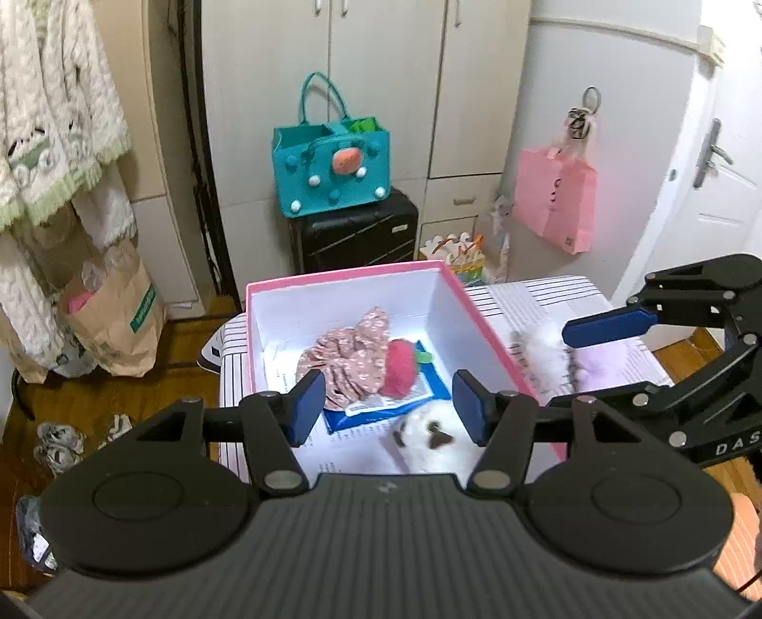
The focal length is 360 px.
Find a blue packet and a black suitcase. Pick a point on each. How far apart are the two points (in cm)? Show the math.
Blue packet: pixel (381, 407), depth ≈ 33.9 cm
Black suitcase: pixel (355, 234), depth ≈ 94.8 cm
Offset across the image ≈ 28.4 cm
Depth offset = 94.8 - 33.9 = 60.9 cm
Straight-line distance = sqrt(offset across the image^2 + depth offset^2) = sqrt(28.4^2 + 60.9^2) = 67.2 cm
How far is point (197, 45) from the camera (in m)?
0.653
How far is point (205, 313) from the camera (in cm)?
130.9
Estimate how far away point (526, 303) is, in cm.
50.8
